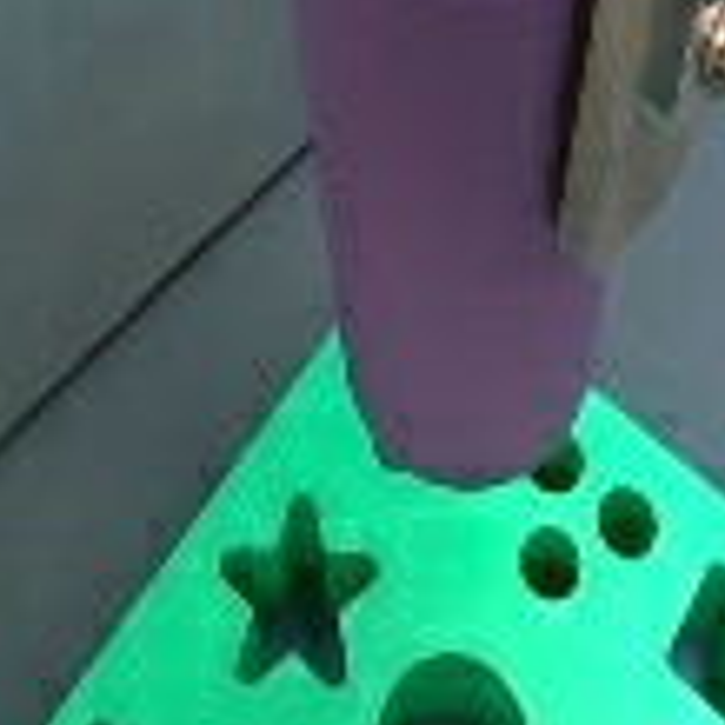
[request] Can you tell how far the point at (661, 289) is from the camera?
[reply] 484 mm.
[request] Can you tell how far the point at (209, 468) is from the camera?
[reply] 453 mm.
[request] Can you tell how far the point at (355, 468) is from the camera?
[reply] 395 mm.
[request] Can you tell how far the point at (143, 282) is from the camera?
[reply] 480 mm.
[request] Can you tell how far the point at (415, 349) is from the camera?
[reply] 160 mm.
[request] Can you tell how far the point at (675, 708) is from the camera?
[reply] 357 mm.
